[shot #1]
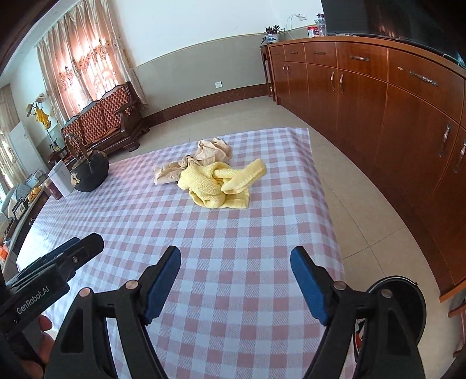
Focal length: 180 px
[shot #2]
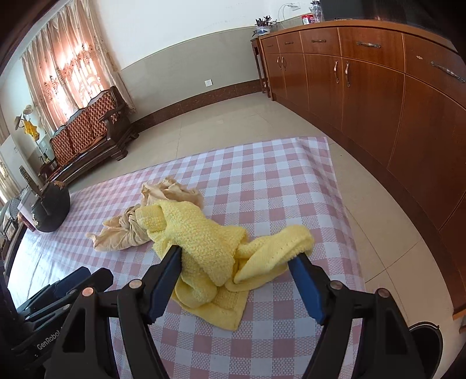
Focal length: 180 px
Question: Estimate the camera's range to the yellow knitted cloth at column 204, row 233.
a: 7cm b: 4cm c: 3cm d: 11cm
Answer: d

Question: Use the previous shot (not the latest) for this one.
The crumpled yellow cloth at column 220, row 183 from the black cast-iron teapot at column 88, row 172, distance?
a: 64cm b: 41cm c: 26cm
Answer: b

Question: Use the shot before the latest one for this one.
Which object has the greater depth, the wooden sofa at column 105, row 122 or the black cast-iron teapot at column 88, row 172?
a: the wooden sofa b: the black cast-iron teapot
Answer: a

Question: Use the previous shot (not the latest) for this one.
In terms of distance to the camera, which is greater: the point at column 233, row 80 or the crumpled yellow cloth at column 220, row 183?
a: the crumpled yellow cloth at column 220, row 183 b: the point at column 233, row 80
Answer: b

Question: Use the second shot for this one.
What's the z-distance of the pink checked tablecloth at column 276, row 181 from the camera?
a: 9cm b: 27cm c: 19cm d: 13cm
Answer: c

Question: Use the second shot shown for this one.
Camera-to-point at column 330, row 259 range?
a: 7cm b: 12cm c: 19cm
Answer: b

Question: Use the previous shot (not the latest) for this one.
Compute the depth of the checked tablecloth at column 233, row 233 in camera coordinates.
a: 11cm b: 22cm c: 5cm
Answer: b

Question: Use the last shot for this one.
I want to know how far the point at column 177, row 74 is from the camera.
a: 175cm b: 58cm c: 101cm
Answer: a

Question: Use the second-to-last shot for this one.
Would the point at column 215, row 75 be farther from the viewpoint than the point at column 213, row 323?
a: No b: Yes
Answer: b

